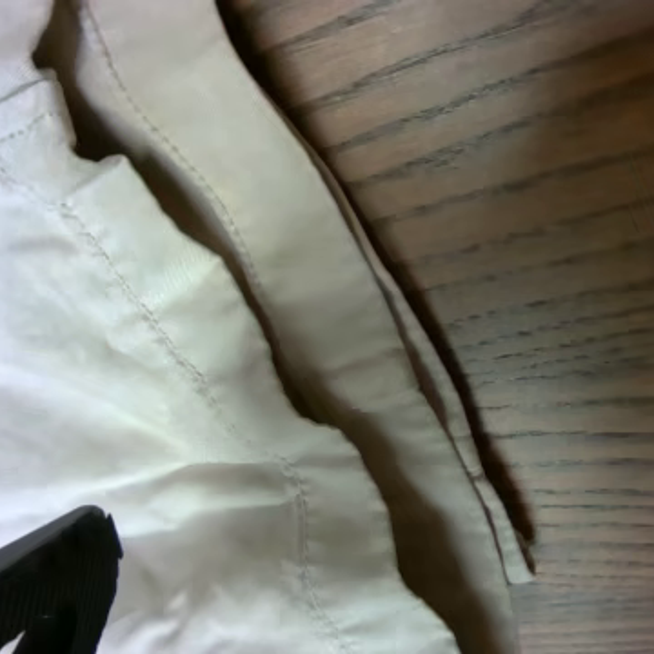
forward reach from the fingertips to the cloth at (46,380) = 7.1cm
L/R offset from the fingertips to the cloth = left by 9.7cm
